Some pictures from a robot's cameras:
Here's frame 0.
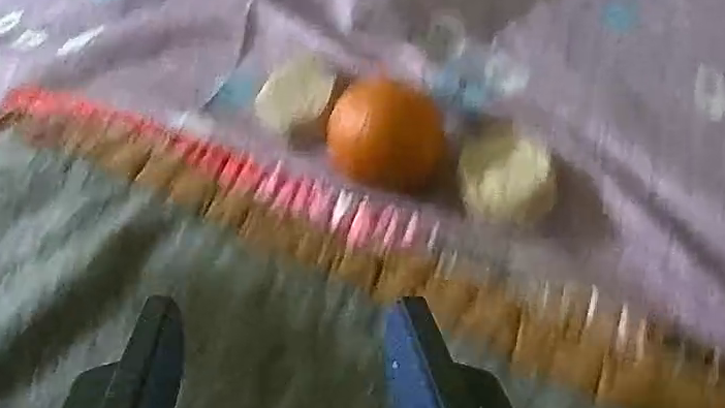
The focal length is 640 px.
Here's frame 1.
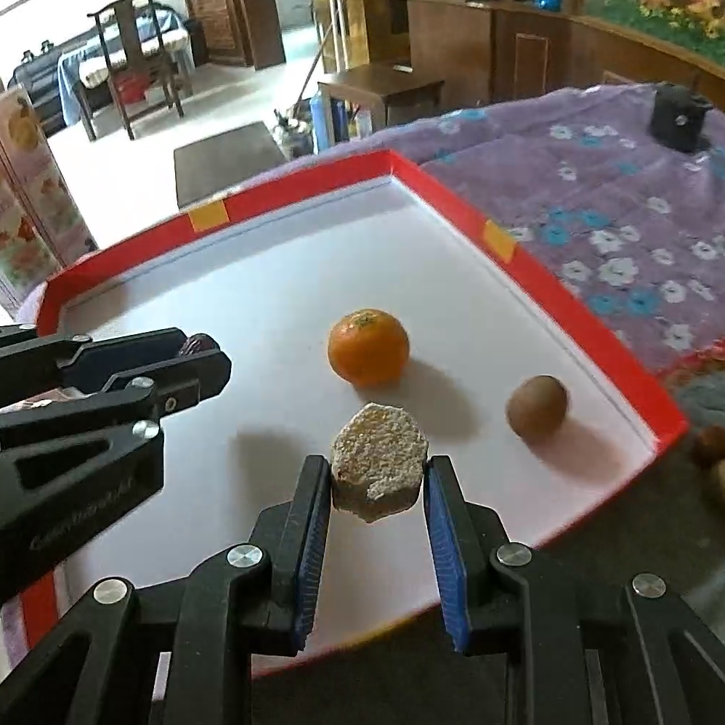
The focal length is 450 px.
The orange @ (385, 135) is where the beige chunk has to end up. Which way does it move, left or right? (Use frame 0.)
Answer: left
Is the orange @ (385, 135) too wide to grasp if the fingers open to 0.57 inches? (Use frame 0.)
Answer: yes
